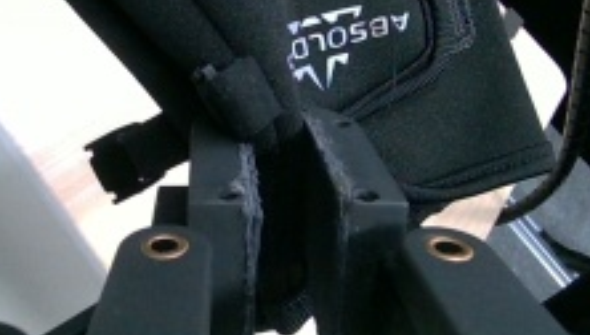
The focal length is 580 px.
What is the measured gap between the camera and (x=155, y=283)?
0.063m

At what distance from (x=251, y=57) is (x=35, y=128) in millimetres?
209

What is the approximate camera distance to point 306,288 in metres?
0.100

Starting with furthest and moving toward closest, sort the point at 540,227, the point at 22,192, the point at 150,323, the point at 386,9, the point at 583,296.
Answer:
the point at 540,227 → the point at 583,296 → the point at 22,192 → the point at 386,9 → the point at 150,323

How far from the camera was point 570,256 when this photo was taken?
1451 millimetres

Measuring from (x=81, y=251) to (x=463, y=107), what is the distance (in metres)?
0.180

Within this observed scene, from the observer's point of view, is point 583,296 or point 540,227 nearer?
point 583,296

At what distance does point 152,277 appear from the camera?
64mm

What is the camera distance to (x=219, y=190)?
80 millimetres

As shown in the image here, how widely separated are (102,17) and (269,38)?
0.028m

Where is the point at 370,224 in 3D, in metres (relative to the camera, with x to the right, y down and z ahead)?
(0.009, 0.007, 0.077)

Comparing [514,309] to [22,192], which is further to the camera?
[22,192]

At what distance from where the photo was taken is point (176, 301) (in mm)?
61

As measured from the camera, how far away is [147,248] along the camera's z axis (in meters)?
0.069

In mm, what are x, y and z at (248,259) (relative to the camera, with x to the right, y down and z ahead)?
(-7, 12, 80)

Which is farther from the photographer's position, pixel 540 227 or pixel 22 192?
pixel 540 227

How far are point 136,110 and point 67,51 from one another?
0.049 meters

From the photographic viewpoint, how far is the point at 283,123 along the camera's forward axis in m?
0.099

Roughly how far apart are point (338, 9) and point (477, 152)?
0.193 feet

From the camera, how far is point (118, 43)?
93mm

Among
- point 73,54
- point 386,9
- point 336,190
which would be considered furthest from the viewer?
point 73,54

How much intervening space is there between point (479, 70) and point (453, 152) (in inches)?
0.94

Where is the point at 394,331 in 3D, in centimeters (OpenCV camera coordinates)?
(1.2, 2.1, 7.8)
